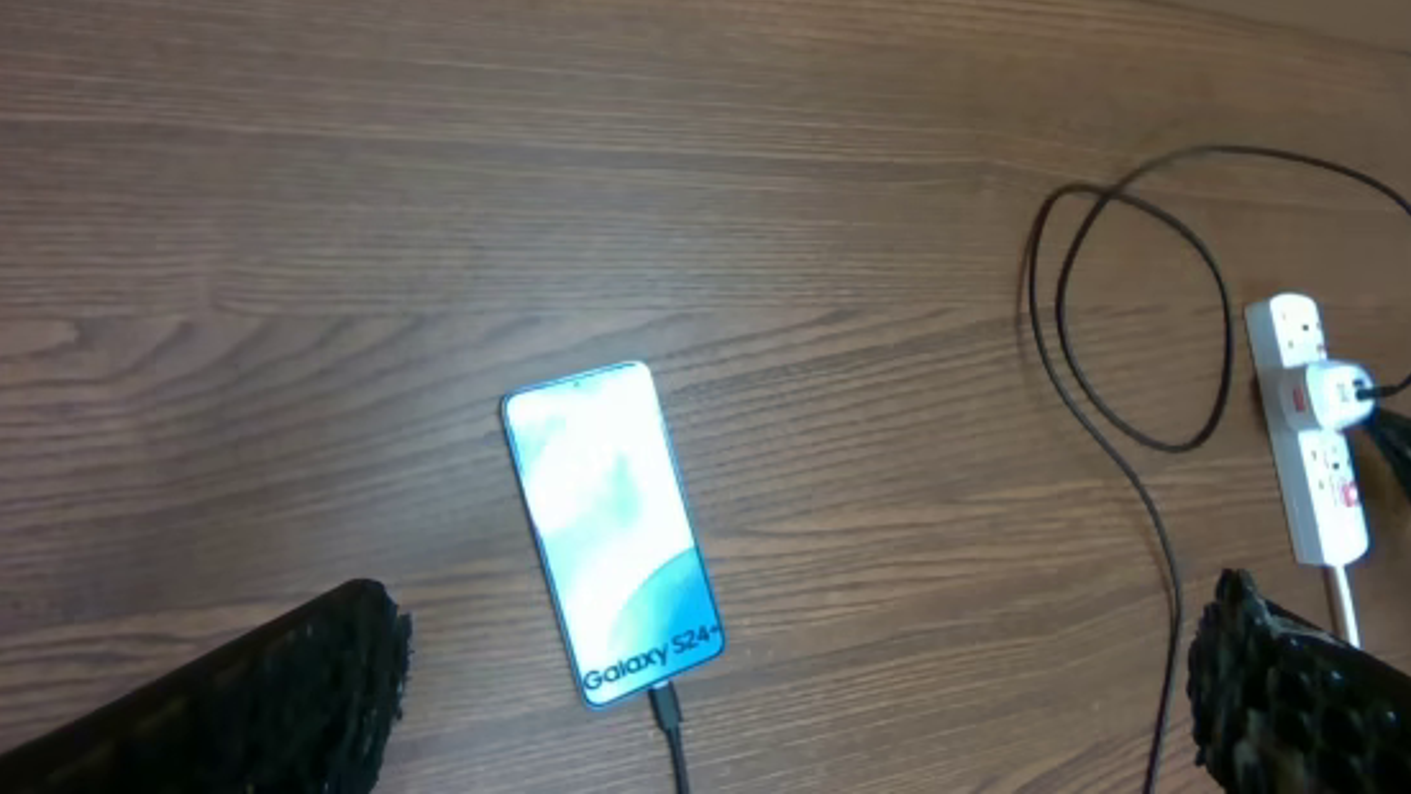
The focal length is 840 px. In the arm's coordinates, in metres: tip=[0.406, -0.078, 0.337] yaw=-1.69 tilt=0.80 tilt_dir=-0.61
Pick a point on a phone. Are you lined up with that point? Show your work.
Phone: at (633, 592)
Going straight down, the gripper lands at: (495, 549)
Gap right in the picture ≈ 0.067 m
Gap up in the picture ≈ -0.020 m
Picture right, in the arm's axes = (cos(yaw), sin(yaw)) = (cos(-1.69), sin(-1.69)) = (-0.119, -0.993)
Picture up, in the arm's axes = (-sin(yaw), cos(yaw)) = (0.993, -0.119)
Move = gap right · picture right + gap up · picture up = 0.067 · (-0.119, -0.993) + (-0.020) · (0.993, -0.119) = (-0.028, -0.064) m
Target = tip + move = (0.406, -0.078) + (-0.028, -0.064) = (0.378, -0.142) m
Distance to move = √((-0.028)² + (-0.064)²) = 0.070 m
Lined up (within 0.02 m)? 0.070 ≥ 0.02, so no
